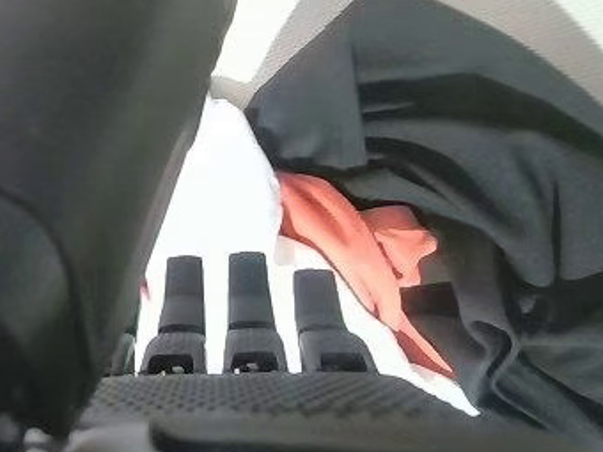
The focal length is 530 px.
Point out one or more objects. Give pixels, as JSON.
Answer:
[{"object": "navy garment", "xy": [527, 217]}]

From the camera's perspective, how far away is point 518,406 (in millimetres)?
333

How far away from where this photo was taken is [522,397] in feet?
1.083

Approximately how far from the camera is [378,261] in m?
0.327

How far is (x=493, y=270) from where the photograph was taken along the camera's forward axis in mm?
307

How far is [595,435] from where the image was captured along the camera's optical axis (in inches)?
12.88

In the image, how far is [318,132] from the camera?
330 millimetres

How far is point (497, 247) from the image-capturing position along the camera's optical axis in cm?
30.4

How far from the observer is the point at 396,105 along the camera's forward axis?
1.023ft

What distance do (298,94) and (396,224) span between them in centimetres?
9.5

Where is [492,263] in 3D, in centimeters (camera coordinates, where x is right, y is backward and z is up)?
(9.3, -30.8, -1.9)

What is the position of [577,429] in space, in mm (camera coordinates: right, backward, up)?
(141, -328, -109)
